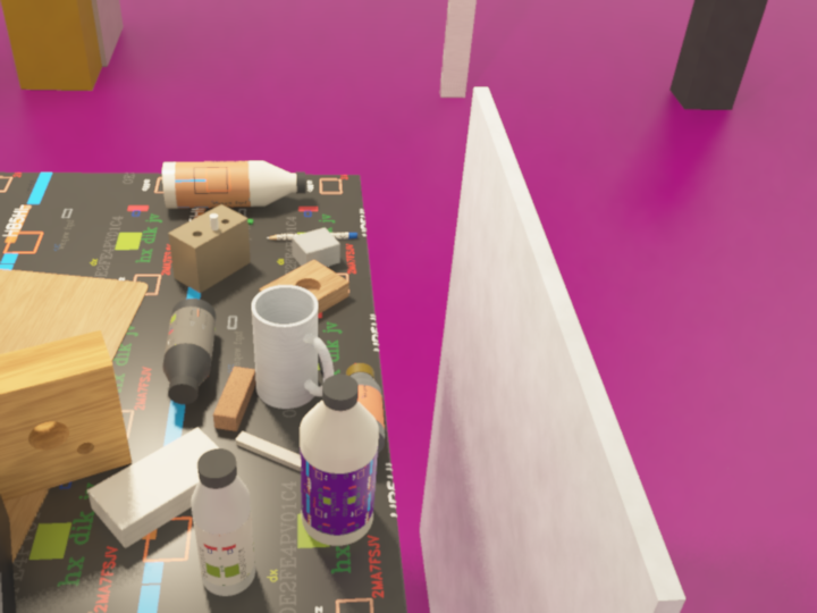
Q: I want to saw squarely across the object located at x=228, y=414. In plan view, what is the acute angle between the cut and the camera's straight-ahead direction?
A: 82°
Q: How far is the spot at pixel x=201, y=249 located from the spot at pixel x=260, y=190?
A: 18.1 cm
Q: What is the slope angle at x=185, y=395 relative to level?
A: 90°
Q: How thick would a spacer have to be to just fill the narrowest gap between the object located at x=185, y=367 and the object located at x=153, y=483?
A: 4.9 cm
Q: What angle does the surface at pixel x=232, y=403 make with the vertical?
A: 90°
